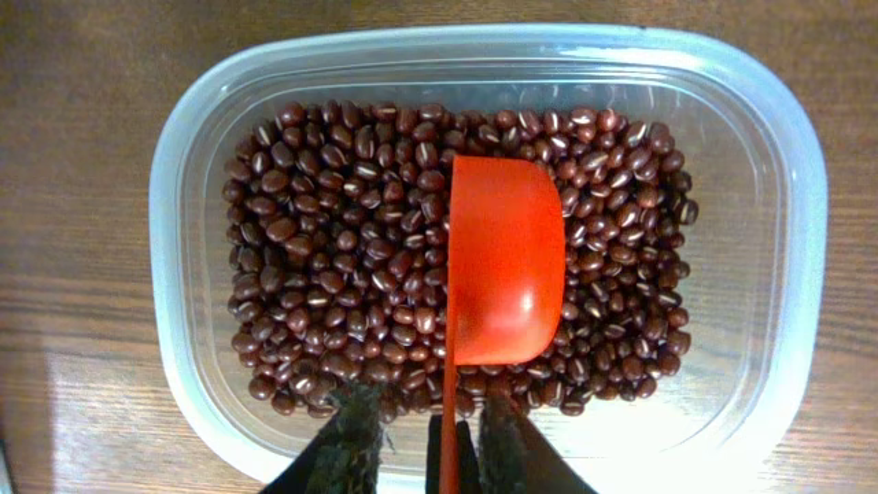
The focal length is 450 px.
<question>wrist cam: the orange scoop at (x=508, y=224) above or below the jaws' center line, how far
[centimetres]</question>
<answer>up: 3.0cm</answer>
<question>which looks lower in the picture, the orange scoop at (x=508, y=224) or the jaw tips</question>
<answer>the jaw tips</answer>
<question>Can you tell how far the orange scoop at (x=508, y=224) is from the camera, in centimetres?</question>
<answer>approx. 11.0cm</answer>
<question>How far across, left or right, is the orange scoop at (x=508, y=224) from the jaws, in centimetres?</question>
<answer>right: 1.8cm</answer>
